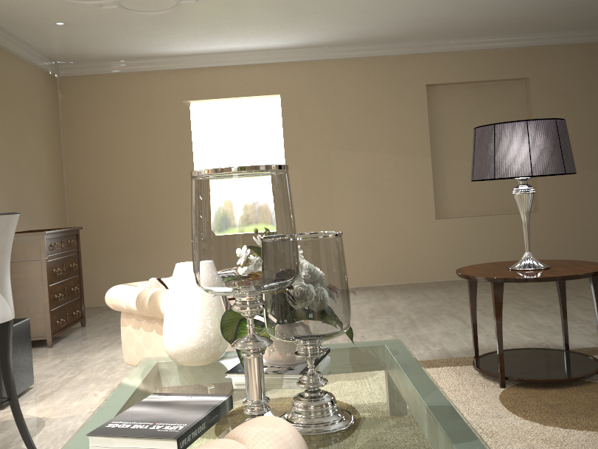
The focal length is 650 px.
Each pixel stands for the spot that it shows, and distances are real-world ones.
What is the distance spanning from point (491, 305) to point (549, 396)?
2.26m

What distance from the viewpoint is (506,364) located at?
3139 millimetres

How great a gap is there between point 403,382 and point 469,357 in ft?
7.31

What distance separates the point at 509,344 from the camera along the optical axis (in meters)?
3.75

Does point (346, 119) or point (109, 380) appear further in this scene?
point (346, 119)

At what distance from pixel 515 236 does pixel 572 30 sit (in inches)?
82.8

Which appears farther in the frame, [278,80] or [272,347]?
[278,80]

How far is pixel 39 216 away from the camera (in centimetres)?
567

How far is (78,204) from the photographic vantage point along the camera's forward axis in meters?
6.37

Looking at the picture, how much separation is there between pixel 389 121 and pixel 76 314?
339 centimetres

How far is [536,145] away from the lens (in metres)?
2.87

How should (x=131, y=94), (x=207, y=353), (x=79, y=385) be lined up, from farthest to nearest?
1. (x=131, y=94)
2. (x=79, y=385)
3. (x=207, y=353)

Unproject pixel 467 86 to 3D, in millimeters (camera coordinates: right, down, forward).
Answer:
(1705, -1389, 6551)

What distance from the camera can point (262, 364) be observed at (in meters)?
1.56

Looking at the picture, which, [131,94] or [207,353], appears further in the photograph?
[131,94]

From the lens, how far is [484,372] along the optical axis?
303cm

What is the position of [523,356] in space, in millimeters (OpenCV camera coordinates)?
(1111, 649, 3262)

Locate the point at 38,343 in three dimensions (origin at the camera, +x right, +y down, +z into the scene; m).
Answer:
(-1.89, 0.86, 4.78)

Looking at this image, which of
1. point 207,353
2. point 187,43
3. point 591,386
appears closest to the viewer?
point 207,353

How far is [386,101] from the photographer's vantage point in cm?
640

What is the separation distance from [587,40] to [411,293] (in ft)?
10.1

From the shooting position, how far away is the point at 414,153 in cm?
642

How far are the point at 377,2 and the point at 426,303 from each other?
239 cm
